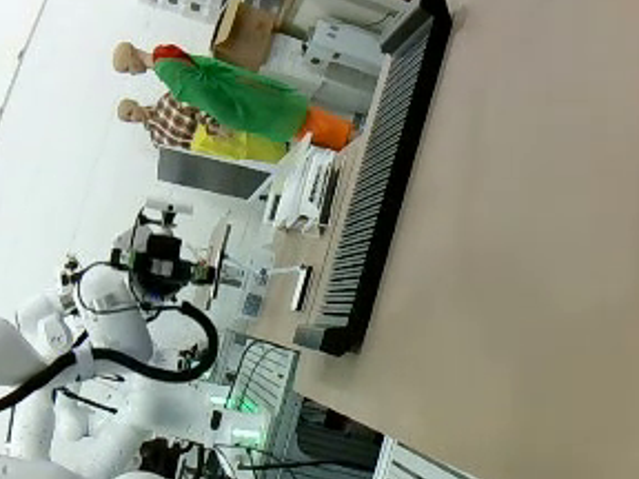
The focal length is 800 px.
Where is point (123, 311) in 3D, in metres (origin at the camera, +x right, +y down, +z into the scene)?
(-0.312, 0.109, 1.240)

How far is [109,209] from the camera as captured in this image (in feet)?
17.391

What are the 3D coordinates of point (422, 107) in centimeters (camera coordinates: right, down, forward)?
(12.6, -16.6, 98.2)

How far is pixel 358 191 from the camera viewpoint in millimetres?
1111

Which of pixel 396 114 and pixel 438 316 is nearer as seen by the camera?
pixel 438 316

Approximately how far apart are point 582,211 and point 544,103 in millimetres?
153

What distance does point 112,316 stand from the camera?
1.237 metres

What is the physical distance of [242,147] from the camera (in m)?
5.001

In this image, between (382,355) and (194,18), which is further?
(194,18)

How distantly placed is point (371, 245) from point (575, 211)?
0.442 meters

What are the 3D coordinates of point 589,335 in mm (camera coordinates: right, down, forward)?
(164, 57, 466)

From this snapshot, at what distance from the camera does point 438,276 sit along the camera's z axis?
0.760 m

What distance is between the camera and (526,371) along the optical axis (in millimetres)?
529

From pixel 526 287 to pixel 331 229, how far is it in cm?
160.4

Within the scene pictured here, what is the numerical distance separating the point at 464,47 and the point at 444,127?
0.104 m

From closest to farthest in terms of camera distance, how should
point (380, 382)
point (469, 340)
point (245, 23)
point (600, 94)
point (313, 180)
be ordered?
point (600, 94)
point (469, 340)
point (380, 382)
point (313, 180)
point (245, 23)

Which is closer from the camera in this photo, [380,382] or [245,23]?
[380,382]

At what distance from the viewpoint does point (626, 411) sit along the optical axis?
402mm

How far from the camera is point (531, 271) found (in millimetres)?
575

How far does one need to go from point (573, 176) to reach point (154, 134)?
4888 millimetres

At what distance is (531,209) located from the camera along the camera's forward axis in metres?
0.603

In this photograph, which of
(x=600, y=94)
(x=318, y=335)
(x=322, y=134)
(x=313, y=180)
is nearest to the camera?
(x=600, y=94)

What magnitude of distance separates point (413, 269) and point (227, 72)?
11.883ft
